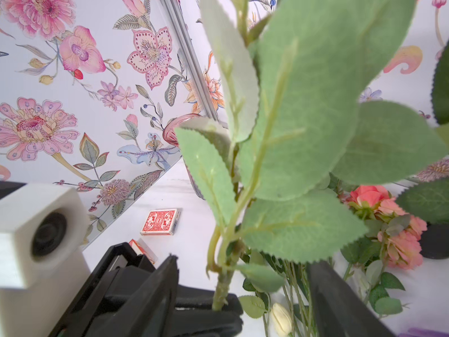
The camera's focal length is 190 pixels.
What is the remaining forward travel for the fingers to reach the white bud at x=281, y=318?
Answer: around 10.9 centimeters
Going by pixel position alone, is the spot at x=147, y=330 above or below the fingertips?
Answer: below
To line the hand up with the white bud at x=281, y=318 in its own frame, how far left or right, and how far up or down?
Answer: 6.6 centimeters to the right and 26.8 centimeters down
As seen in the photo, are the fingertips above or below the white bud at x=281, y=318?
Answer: above
